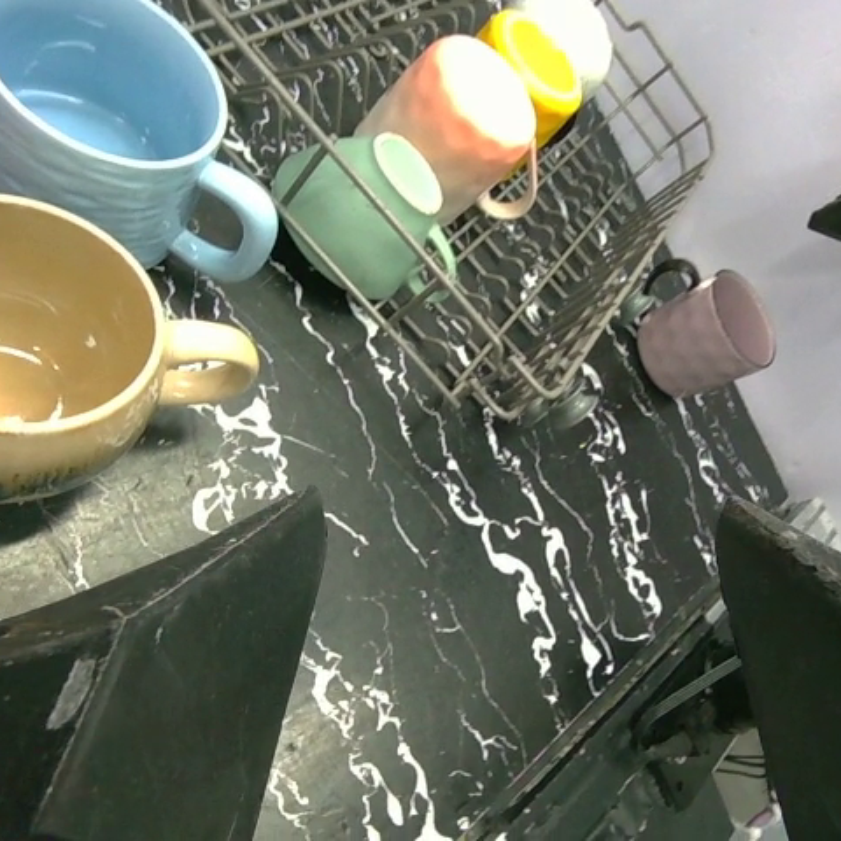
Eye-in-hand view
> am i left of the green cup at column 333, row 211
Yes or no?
No.
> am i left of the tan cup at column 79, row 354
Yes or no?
No.
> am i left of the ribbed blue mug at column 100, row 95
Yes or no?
No.
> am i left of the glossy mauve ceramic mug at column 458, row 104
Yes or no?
No.
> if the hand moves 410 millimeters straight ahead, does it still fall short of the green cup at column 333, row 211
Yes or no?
No.
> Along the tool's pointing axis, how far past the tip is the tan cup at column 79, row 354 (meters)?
0.117 meters.
